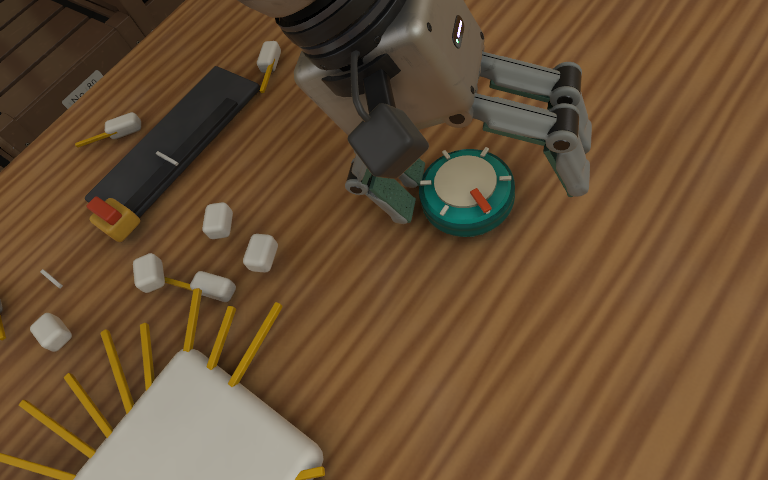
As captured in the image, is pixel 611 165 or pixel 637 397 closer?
pixel 637 397

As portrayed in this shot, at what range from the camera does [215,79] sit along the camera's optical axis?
52.7 centimetres

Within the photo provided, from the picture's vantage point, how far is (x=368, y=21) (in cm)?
23.8

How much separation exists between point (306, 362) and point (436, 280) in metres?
0.106

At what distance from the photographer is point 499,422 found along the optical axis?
32.5 cm

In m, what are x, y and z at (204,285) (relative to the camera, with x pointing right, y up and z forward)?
(-0.133, -0.034, 0.401)

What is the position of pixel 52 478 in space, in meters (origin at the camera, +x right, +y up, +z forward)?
(-0.225, -0.162, 0.367)

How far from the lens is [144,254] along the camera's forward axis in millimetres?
447

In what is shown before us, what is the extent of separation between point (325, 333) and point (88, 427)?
7.09 inches

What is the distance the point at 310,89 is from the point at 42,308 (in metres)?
0.321

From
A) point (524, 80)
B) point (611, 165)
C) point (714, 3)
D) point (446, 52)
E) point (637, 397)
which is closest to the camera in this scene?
point (446, 52)

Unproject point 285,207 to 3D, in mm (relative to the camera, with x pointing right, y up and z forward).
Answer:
(-80, 27, 441)

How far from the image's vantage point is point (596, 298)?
0.350 meters

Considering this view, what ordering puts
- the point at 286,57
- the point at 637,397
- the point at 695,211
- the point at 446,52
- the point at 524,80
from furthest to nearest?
the point at 286,57
the point at 695,211
the point at 637,397
the point at 524,80
the point at 446,52

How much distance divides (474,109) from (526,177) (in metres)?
0.143

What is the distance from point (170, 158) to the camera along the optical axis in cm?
47.7

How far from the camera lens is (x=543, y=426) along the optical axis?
319 mm

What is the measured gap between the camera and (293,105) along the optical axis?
498mm

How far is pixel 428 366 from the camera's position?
1.151 ft

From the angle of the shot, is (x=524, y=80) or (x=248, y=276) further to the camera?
(x=248, y=276)

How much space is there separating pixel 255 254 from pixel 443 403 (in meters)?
0.165

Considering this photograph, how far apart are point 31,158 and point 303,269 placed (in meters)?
0.336

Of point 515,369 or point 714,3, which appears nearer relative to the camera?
point 515,369
